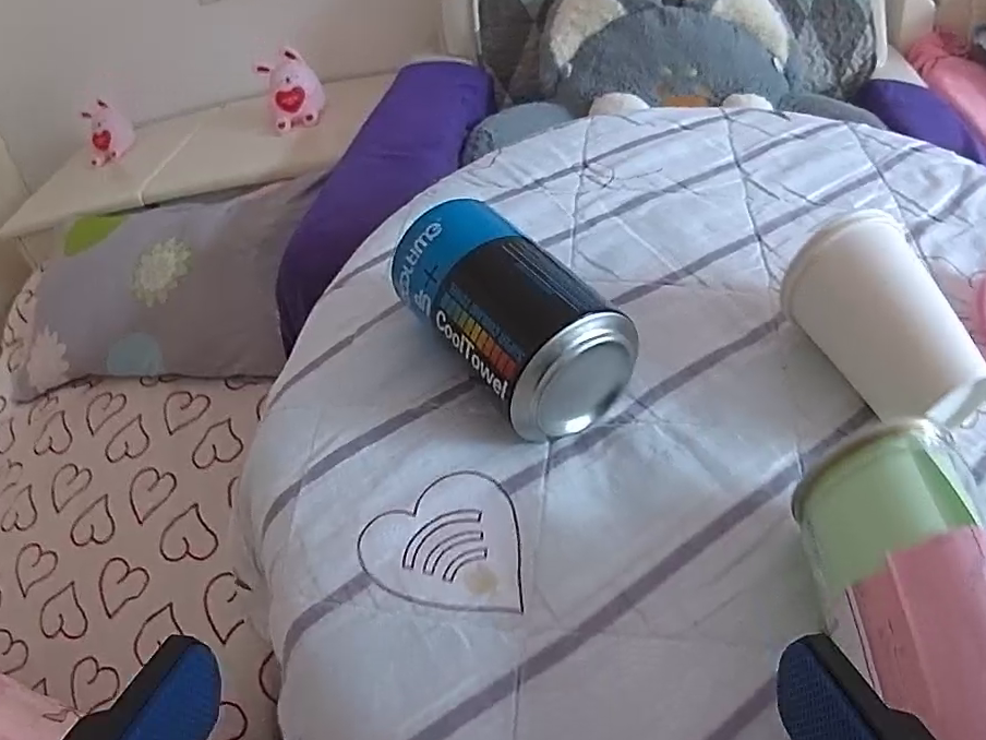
(1) Is the claim 'the white paper cup is nearer the camera than the grey plush toy' true?
Solution: yes
(2) If a horizontal line sweeps up the photo from its bottom edge, which would it touch first, the white paper cup or the grey plush toy?
Solution: the white paper cup
(3) Would swinging the camera left bring the white paper cup closer to the middle of the image?
Solution: no
(4) Which way does the grey plush toy travel if it's shoved outward, away from the photo's middle, right or left?
Solution: right
(5) Rejecting the object shown higher in the frame, which of the grey plush toy or the white paper cup would be chosen?
Solution: the white paper cup
